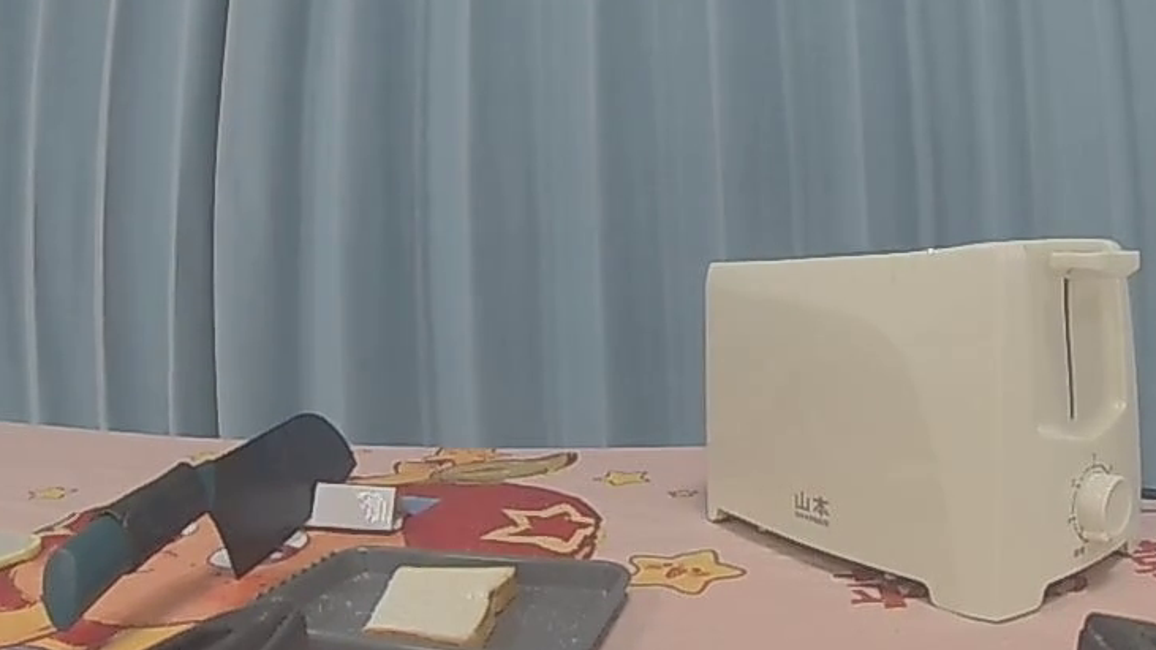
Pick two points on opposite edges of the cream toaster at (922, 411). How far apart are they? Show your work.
Real span ≈ 15.1 cm
Opposite edges: (921, 251), (924, 588)
Span in pixels = √((924 − 921)² + (588 − 251)²) = 337 px
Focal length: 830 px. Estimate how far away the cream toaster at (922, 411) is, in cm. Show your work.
Depth = focal length × real span ÷ span in pixels = 830 × 15.1 ÷ 337 = 37.2 cm
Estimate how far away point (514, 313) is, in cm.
122.4
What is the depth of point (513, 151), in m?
1.238
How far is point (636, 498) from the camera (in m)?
0.541
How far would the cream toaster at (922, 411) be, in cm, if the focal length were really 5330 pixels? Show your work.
Depth = focal length × real span ÷ span in pixels = 5330 × 15.1 ÷ 337 = 238.8 cm
